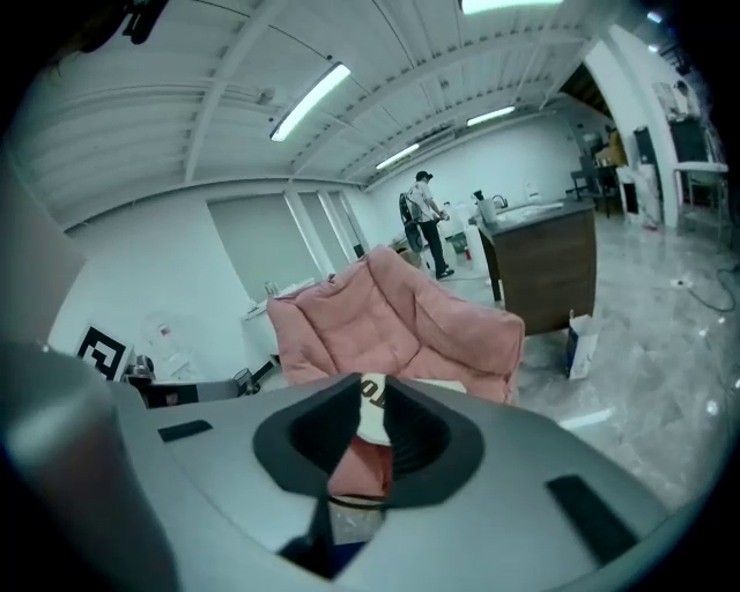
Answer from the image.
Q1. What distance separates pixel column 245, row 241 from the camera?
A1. Close to 2217 mm.

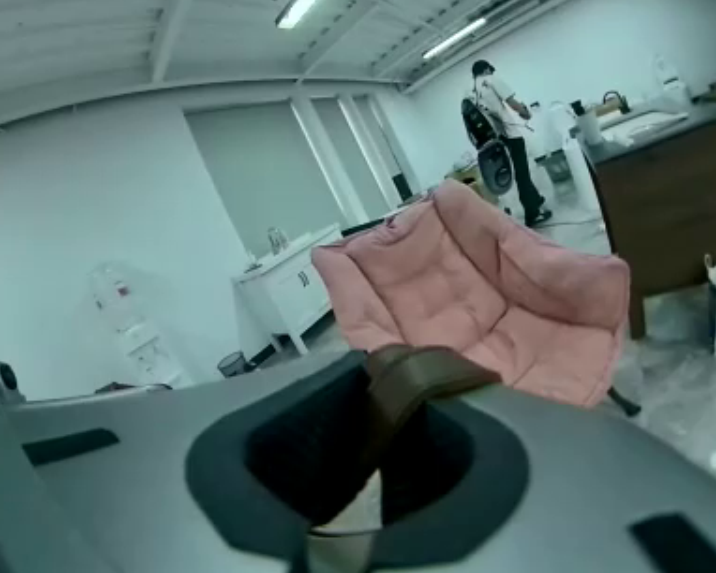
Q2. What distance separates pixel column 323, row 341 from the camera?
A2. Close to 2346 mm.

